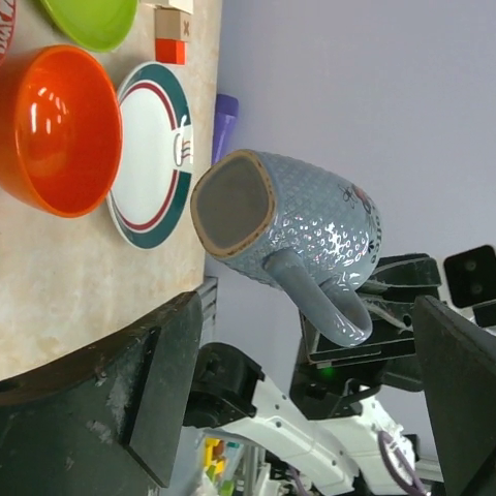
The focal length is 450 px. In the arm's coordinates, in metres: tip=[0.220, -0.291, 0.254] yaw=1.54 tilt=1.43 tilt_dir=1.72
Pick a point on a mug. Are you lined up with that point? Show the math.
Mug: at (292, 222)
Where the gripper would land, going straight down: left of the picture
Offset right in the picture ≈ 0.043 m
Offset up in the picture ≈ 0.002 m
Picture right, in the arm's axes = (cos(yaw), sin(yaw)) = (cos(1.54), sin(1.54)) = (0.031, 1.000)
Picture up, in the arm's axes = (-sin(yaw), cos(yaw)) = (-1.000, 0.031)
Move = offset right * picture right + offset up * picture up = 0.043 * (0.031, 1.000) + 0.002 * (-1.000, 0.031) = (-0.001, 0.043) m
New position = tip + move = (0.220, -0.291) + (-0.001, 0.043) = (0.219, -0.248) m
Distance to move = sqrt((-0.001)^2 + 0.043^2) = 0.043 m
Lined up (within 0.02 m)? 0.043 >= 0.02, so no
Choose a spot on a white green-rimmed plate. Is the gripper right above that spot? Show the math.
White green-rimmed plate: at (153, 155)
Where the gripper would land, going straight down: left of the picture
Offset right in the picture ≈ 0.334 m
Offset up in the picture ≈ -0.135 m
Picture right, in the arm's axes = (cos(yaw), sin(yaw)) = (cos(1.54), sin(1.54)) = (0.031, 1.000)
Picture up, in the arm's axes = (-sin(yaw), cos(yaw)) = (-1.000, 0.031)
Move = offset right * picture right + offset up * picture up = 0.334 * (0.031, 1.000) + (-0.135) * (-1.000, 0.031) = (0.145, 0.330) m
New position = tip + move = (0.220, -0.291) + (0.145, 0.330) = (0.365, 0.039) m
Distance to move = sqrt(0.145^2 + 0.330^2) = 0.360 m
Lined up (within 0.02 m)? 0.360 >= 0.02, so no
